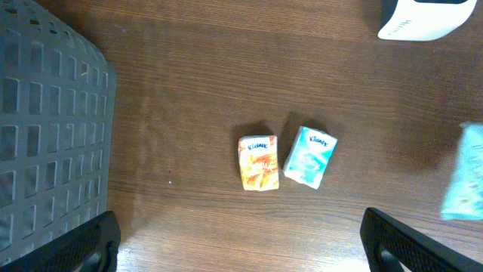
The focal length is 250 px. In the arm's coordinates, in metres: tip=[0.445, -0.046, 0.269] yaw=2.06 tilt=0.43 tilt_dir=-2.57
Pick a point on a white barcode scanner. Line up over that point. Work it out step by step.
White barcode scanner: pixel (416, 20)
Where the gripper would land: (248, 156)
Gap right in the image ≈ 0.211 m
Gap up in the image ≈ 0.175 m
Image right, in the arm's axes = (cos(yaw), sin(yaw)) = (cos(2.06), sin(2.06)) = (-0.470, 0.883)
Image up, in the arm's axes = (-sin(yaw), cos(yaw)) = (-0.883, -0.470)
Move = gap right × image right + gap up × image up = 0.211 × (-0.470, 0.883) + 0.175 × (-0.883, -0.470) = (-0.254, 0.104) m
New position = tip + move = (0.445, -0.046) + (-0.254, 0.104) = (0.191, 0.058) m
Distance to move = √((-0.254)² + 0.104²) = 0.274 m
Lined up already (within 0.02 m)? 0.274 ≥ 0.02, so no
